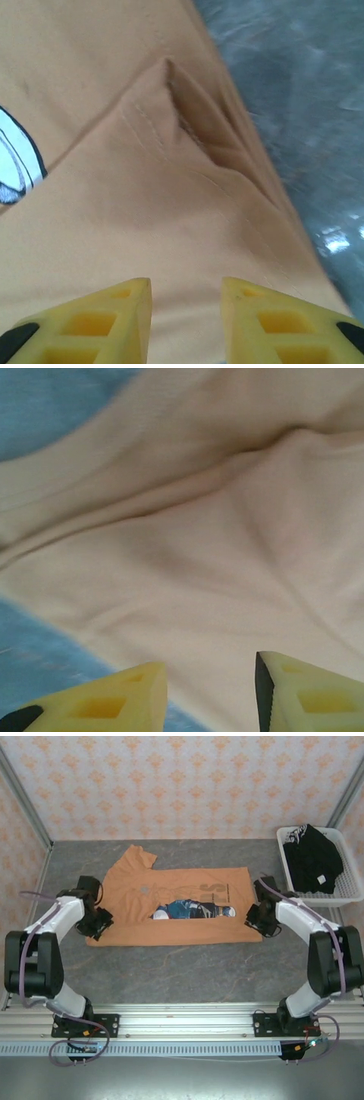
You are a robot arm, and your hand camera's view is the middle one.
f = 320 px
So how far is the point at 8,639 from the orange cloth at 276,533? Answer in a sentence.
The estimated distance from the orange cloth at 276,533 to the point at 8,639 is 11.5 cm.
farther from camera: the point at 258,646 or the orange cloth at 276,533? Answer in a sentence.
In terms of distance to the camera, between the point at 258,646 and the orange cloth at 276,533 the larger belongs to the point at 258,646.
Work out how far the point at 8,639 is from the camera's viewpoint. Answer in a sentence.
In this image, the depth of the point at 8,639 is roughly 13.3 cm.
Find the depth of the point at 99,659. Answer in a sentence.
From the lens, the point at 99,659 is about 14.1 cm away.
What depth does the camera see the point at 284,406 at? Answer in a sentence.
The camera sees the point at 284,406 at a depth of 10.7 cm.
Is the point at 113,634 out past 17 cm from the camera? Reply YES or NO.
NO
